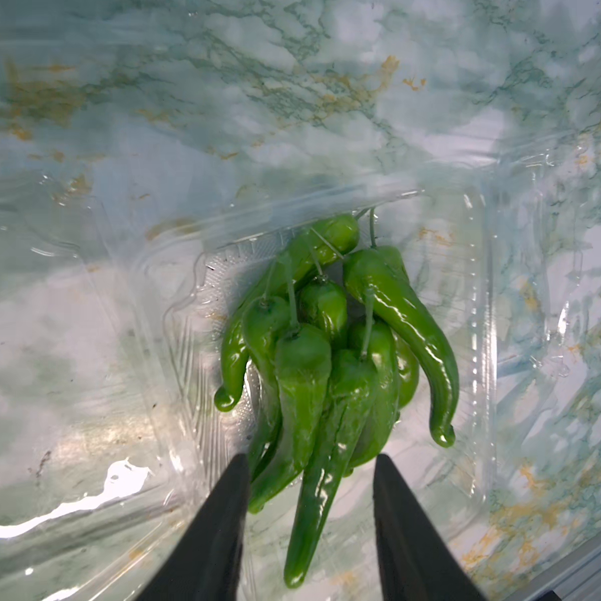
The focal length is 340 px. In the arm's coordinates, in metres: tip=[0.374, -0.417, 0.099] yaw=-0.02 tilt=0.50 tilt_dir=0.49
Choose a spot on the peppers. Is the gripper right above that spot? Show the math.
Peppers: at (323, 364)
Where the gripper would land: (240, 369)
Offset right in the picture: about 0.025 m
Offset up in the picture: about 0.011 m
Picture right, in the arm's axes = (cos(yaw), sin(yaw)) = (cos(-0.02), sin(-0.02)) = (1.000, -0.020)
Picture up, in the arm's axes = (-sin(yaw), cos(yaw)) = (0.020, 1.000)
Move = offset right * picture right + offset up * picture up = 0.025 * (1.000, -0.020) + 0.011 * (0.020, 1.000) = (0.025, 0.010) m
New position = tip + move = (0.374, -0.417) + (0.025, 0.010) = (0.399, -0.407) m
Distance to move = sqrt(0.025^2 + 0.010^2) = 0.027 m
Lined up (within 0.02 m)? 0.027 >= 0.02, so no
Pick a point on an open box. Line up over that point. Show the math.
Open box: at (484, 312)
Where the gripper would land: (240, 369)
Offset right in the picture: about 0.167 m
Offset up in the picture: about 0.000 m
Picture right, in the arm's axes = (cos(yaw), sin(yaw)) = (cos(-0.02), sin(-0.02)) = (1.000, -0.020)
Picture up, in the arm's axes = (-sin(yaw), cos(yaw)) = (0.020, 1.000)
Move = offset right * picture right + offset up * picture up = 0.167 * (1.000, -0.020) + 0.000 * (0.020, 1.000) = (0.167, -0.003) m
New position = tip + move = (0.374, -0.417) + (0.167, -0.003) = (0.541, -0.420) m
Distance to move = sqrt(0.167^2 + (-0.003)^2) = 0.167 m
Already lined up (within 0.02 m)? 0.167 >= 0.02, so no
